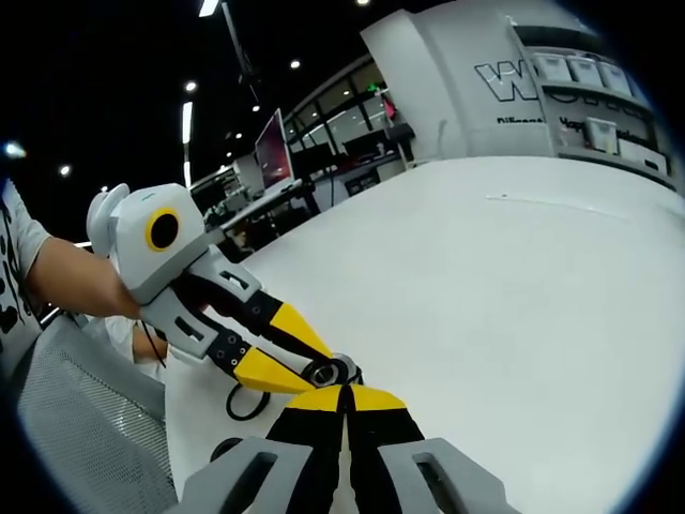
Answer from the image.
Prompt: What's the camera's distance to the point at <504, 341>?
Response: 12.2 cm.

Prompt: Please determine how far apart the point at <359, 166> and the point at <215, 412> are.
Response: 216.3 cm.

Prompt: Calculate the distance from the point at <331, 269> to the point at <291, 222>.
Response: 237.5 cm.

Prompt: Range to the point at <359, 166>?
Response: 197.4 cm.

Prompt: Need depth of the point at <291, 222> from the camera.
Response: 253.2 cm.

Prompt: Say the depth of the point at <417, 255>.
Response: 26.2 cm.

